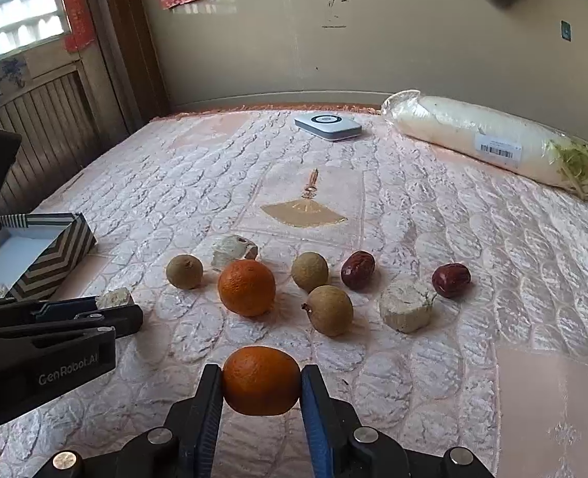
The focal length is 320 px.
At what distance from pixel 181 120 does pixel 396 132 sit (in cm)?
41.1

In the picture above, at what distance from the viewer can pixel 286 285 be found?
208 millimetres

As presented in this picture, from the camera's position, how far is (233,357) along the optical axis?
11.2 cm

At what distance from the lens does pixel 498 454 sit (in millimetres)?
106

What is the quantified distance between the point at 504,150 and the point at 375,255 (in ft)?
0.793

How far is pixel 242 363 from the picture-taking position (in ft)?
0.352

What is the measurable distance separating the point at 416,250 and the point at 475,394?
0.383 feet

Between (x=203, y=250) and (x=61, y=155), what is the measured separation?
21.43 inches

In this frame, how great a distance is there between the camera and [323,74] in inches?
26.61

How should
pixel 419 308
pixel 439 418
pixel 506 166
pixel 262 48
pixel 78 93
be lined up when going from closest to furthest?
pixel 439 418, pixel 419 308, pixel 506 166, pixel 78 93, pixel 262 48

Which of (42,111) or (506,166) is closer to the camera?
(506,166)

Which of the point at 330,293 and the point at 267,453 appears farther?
the point at 330,293

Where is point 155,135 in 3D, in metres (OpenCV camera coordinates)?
(-0.249, -0.204, 0.539)

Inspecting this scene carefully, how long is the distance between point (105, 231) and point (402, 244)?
0.278 meters

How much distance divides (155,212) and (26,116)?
0.456 m

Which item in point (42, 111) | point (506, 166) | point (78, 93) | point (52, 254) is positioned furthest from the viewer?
point (78, 93)

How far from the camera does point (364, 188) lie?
30.3cm

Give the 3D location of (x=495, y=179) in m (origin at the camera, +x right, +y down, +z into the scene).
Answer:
(0.232, -0.077, 0.312)

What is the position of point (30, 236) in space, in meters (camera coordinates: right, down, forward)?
(-0.322, -0.019, 0.299)

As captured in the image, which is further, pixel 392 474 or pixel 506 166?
pixel 506 166

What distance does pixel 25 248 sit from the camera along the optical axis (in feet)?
0.938

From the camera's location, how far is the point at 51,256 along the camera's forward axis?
216 mm

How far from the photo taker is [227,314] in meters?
0.192
